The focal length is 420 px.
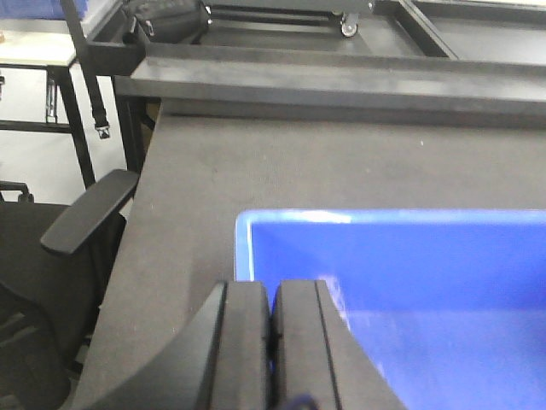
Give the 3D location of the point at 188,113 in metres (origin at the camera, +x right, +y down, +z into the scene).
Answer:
(-0.166, -0.163, 0.939)

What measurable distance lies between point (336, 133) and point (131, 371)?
0.641 m

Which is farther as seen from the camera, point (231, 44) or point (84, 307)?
point (231, 44)

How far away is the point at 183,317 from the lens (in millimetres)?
553

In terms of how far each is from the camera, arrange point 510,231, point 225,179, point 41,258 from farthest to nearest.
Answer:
point 41,258 > point 225,179 > point 510,231

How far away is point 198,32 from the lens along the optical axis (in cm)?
136.5

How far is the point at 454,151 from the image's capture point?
90.2 centimetres

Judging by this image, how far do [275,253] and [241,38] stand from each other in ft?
3.520

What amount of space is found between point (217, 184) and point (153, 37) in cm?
67.1

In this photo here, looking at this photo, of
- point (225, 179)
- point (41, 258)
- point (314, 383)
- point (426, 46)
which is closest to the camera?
point (314, 383)

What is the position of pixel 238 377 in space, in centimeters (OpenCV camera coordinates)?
(-0.4, 3.4, 7.5)

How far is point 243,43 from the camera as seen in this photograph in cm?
138.3

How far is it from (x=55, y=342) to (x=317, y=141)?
2.189ft

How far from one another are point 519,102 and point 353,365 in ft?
3.236

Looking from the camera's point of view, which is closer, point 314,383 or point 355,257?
point 314,383

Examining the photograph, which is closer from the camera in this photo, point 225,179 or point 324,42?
point 225,179

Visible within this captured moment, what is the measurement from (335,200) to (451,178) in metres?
0.249

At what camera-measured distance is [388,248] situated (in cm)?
47.8

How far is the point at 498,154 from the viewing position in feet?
2.962

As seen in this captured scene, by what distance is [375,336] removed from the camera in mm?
530

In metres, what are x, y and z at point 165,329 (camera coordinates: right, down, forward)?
(-0.124, 0.182, 0.542)

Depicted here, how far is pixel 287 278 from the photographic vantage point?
472 millimetres

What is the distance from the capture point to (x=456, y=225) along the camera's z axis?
436mm
